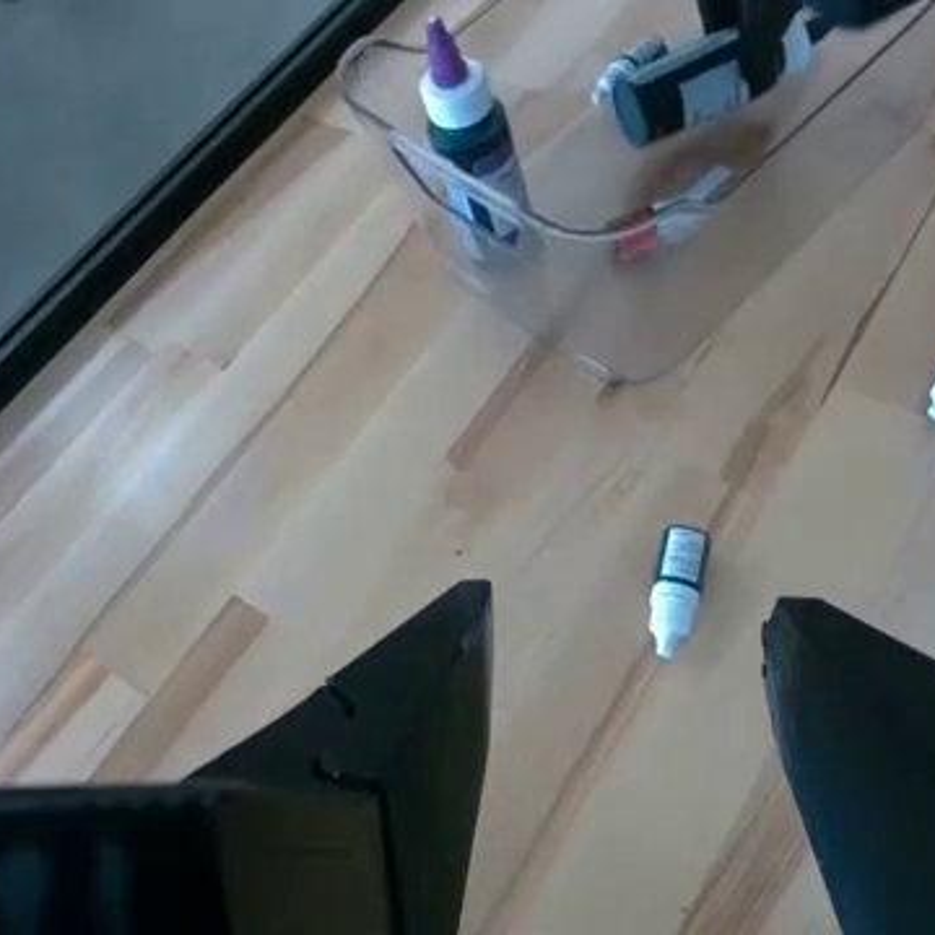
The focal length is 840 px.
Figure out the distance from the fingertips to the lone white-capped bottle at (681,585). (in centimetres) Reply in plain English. The fingertips are 20.3 cm from the lone white-capped bottle at (681,585).
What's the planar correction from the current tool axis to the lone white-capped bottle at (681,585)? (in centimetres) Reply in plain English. To line the gripper up with the lone white-capped bottle at (681,585) in its own frame, it should move 3.4 cm right and 8.7 cm down.
